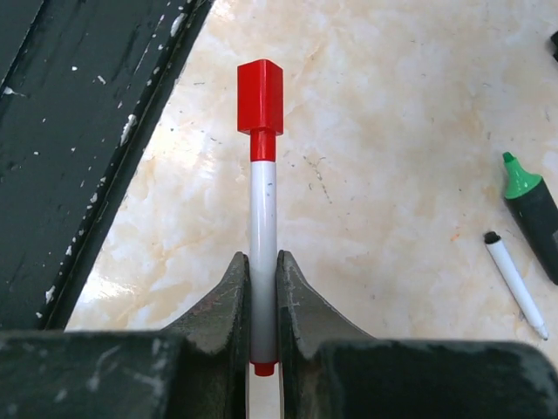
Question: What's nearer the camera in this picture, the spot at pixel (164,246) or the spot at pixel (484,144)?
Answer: spot at pixel (164,246)

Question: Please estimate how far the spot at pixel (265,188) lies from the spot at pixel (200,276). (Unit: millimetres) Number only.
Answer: 102

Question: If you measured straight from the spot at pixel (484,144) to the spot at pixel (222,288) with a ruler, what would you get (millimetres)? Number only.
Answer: 217

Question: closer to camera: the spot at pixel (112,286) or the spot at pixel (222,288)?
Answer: spot at pixel (222,288)

